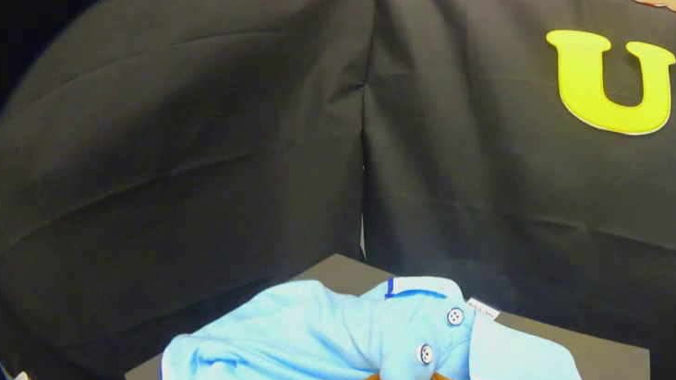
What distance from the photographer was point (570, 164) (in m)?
0.564

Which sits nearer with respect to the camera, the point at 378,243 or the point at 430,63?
the point at 430,63

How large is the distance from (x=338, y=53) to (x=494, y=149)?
50.2 cm

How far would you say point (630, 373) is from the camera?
0.112m

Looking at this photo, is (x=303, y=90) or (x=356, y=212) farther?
(x=356, y=212)

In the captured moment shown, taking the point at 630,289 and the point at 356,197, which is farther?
the point at 356,197

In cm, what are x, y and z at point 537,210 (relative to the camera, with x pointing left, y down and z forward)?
(-49.0, 3.8, 63.4)

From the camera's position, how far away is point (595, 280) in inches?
20.38

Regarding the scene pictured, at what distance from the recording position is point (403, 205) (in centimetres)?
83.9

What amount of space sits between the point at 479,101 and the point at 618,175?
1.308 feet

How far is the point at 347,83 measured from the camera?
0.775 m

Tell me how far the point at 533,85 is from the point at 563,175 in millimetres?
273

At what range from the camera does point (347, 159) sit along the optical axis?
0.824m

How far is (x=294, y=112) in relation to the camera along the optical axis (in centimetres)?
72.3

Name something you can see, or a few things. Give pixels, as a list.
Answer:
- light blue shirt [278,362]

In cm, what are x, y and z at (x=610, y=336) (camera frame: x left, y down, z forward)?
(-71.5, 41.5, 46.1)

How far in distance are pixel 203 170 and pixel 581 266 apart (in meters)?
0.946

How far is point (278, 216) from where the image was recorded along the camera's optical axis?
0.751 metres
